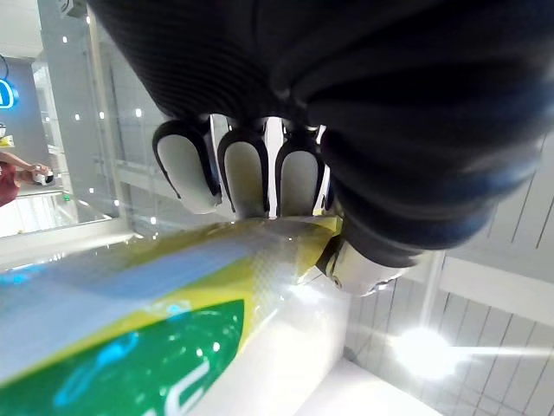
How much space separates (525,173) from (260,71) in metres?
0.065

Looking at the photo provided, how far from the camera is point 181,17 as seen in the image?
0.053 metres

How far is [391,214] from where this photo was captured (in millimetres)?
68

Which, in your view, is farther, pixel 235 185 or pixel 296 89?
pixel 235 185

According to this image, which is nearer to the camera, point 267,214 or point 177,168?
point 177,168

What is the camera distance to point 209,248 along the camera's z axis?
0.076 metres

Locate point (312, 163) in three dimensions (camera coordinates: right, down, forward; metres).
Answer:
(0.011, -0.021, 0.099)

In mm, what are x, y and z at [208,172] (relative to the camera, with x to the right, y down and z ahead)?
(-29, -17, 99)

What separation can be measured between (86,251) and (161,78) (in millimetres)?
49

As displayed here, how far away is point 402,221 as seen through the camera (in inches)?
2.66

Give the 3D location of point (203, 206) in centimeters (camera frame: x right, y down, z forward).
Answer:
(-3.4, -0.5, 11.1)

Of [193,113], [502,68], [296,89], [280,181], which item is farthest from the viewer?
[280,181]

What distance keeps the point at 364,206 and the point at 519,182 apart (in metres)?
0.033

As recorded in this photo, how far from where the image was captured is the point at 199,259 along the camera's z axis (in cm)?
7.1

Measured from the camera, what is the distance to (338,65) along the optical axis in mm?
49

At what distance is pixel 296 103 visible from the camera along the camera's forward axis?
0.073 m

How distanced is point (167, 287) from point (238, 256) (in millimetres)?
21

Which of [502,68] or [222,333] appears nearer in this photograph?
[502,68]

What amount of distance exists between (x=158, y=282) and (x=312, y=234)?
0.056m

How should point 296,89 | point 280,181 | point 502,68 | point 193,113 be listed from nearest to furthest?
point 502,68
point 296,89
point 193,113
point 280,181

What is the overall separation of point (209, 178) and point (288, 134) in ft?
0.115

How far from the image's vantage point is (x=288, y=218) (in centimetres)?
10.4

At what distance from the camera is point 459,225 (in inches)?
2.63
